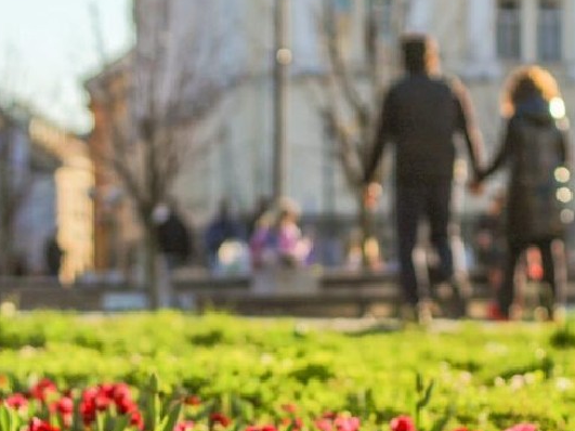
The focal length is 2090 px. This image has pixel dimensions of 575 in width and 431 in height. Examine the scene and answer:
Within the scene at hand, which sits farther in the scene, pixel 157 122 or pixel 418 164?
pixel 157 122

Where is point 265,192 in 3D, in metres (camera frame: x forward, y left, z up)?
(56.14, 0.58, 0.62)

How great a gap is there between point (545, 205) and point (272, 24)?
4268cm

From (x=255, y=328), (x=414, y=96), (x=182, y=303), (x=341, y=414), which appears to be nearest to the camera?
(x=341, y=414)

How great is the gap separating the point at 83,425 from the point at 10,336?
167 inches

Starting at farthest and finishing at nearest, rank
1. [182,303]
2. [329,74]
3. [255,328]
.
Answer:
1. [329,74]
2. [182,303]
3. [255,328]

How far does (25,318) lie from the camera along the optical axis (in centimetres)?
1154

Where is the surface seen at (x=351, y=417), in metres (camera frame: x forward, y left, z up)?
(6.16, -0.19, -0.59)

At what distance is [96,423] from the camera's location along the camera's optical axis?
6141mm

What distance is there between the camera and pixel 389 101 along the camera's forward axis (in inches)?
542

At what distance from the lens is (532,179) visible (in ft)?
45.4

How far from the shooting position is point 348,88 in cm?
4150

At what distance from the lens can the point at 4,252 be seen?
50.8 m

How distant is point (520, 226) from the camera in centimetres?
1379

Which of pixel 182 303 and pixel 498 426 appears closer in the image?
pixel 498 426

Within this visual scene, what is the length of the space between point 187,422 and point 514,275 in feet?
28.4

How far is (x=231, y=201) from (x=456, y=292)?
43.2 meters

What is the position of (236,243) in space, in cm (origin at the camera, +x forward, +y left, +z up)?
(3468, 84, -46)

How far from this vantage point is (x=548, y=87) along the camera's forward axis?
1404cm

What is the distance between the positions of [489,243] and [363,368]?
2264 centimetres

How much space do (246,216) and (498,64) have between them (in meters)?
9.06

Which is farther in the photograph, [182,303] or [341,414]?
[182,303]

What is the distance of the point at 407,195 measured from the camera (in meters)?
13.7
